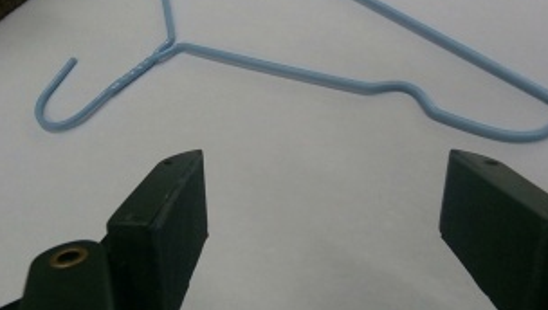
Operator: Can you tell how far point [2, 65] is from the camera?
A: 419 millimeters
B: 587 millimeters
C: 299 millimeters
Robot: C: 299 millimeters
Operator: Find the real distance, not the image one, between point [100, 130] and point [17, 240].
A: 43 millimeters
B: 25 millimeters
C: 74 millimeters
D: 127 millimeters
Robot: C: 74 millimeters
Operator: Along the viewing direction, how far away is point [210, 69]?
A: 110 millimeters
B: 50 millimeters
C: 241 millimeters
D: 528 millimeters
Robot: C: 241 millimeters
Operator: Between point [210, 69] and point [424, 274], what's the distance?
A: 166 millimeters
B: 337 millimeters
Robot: A: 166 millimeters
